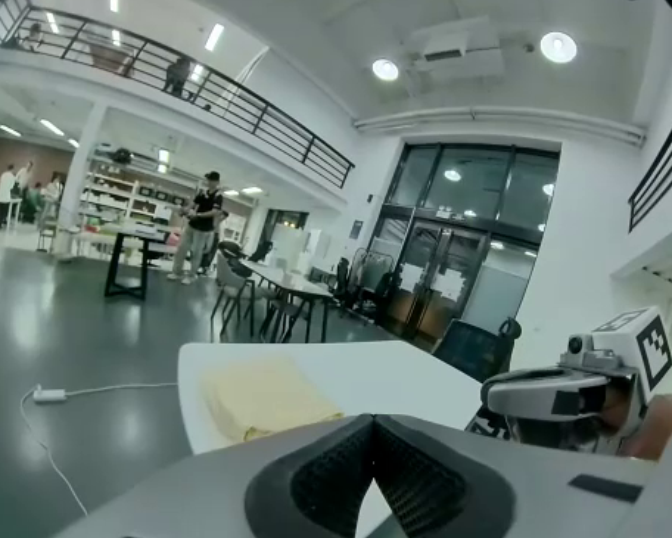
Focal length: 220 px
pants (x, y)	(267, 398)
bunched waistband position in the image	No bunched waistband visible.
